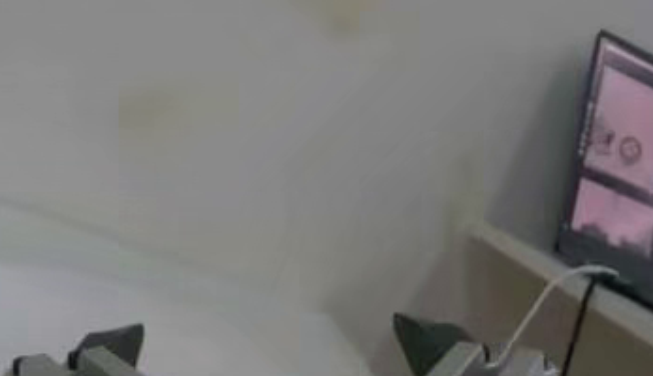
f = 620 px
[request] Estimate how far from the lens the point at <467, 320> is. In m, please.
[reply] Approximately 0.81 m.
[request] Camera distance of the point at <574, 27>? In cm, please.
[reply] Approximately 77 cm.
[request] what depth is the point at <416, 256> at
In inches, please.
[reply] Maybe 30 in.
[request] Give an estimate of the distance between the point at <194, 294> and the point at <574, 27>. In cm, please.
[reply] That's roughly 54 cm.
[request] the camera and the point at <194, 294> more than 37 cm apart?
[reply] yes
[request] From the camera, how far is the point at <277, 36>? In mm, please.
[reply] I'd say 656 mm.
